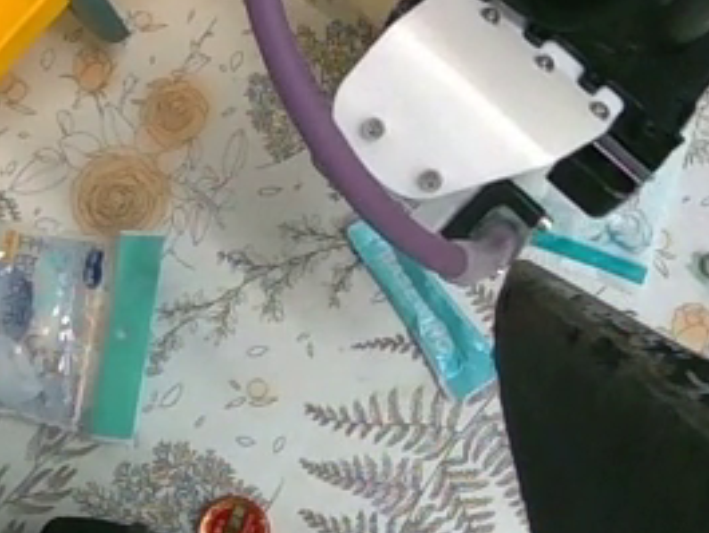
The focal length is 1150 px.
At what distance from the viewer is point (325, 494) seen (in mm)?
432

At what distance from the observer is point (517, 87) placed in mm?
313

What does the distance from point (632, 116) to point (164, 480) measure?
21.4cm

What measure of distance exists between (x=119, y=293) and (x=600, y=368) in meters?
0.337

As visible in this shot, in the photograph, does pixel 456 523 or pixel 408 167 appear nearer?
pixel 408 167

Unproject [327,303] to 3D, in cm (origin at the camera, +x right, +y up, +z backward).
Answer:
(-1.2, -1.3, -44.6)

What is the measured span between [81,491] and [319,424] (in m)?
0.092

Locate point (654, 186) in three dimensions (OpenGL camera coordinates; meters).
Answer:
(0.111, 0.032, -0.457)

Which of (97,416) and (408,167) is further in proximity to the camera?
(97,416)

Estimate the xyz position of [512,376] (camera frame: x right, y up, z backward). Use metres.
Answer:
(0.018, -0.013, -0.147)

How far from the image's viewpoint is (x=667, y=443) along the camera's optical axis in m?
0.101

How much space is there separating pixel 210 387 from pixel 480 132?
0.593 feet

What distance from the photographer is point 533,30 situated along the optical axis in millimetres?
332

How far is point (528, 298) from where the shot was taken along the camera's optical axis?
13.9cm

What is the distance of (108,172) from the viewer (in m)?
0.454

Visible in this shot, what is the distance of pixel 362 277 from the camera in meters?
0.448

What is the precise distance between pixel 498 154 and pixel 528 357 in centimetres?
16.7

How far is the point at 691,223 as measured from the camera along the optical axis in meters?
0.457

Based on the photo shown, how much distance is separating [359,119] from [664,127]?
90 millimetres

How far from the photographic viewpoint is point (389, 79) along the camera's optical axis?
0.993ft
